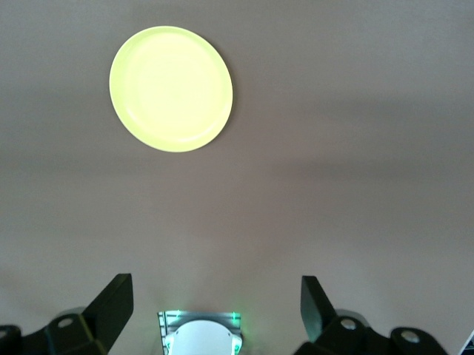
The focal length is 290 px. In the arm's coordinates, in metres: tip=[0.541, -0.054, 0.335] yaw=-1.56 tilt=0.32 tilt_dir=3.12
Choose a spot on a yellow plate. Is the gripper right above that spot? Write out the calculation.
Yellow plate: at (170, 84)
Going straight down, the gripper lands at: (232, 128)
Gap right in the image ≈ -0.092 m
Gap up in the image ≈ 0.071 m
Image right, in the arm's axes = (cos(yaw), sin(yaw)) = (cos(-1.56), sin(-1.56)) = (0.011, -1.000)
Image up, in the arm's axes = (-sin(yaw), cos(yaw)) = (1.000, 0.011)
Move = gap right × image right + gap up × image up = -0.092 × (0.011, -1.000) + 0.071 × (1.000, 0.011) = (0.070, 0.093) m
Goal = tip + move = (0.541, -0.054) + (0.070, 0.093) = (0.611, 0.039) m
Distance to move = √(0.070² + 0.093²) = 0.116 m
Lined up (within 0.02 m)? 0.116 ≥ 0.02, so no
